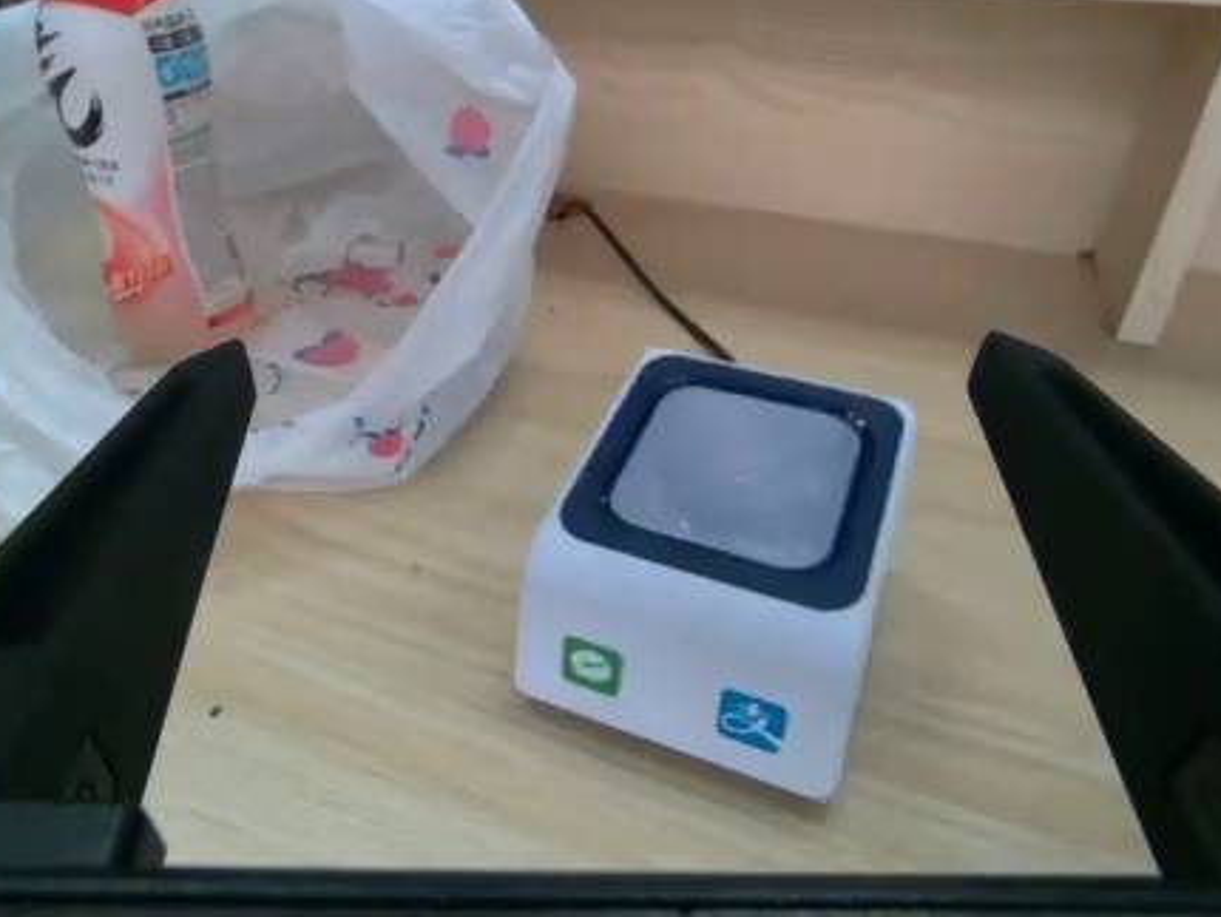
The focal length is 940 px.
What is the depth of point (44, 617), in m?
0.083
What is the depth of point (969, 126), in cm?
54.1
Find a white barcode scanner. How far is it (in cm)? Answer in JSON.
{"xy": [725, 577], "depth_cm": 25.6}
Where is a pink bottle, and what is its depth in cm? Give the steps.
Pixel: (154, 166)
Opposite edges: (69, 137), (206, 110)
Apparent size = √((206 − 69)² + (137 − 110)²) = 140 px
Real size ≈ 5.8 cm
Distance = focal length × real size ÷ apparent size = 940 × 5.8 ÷ 140 = 38.9 cm
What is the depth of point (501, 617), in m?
0.327
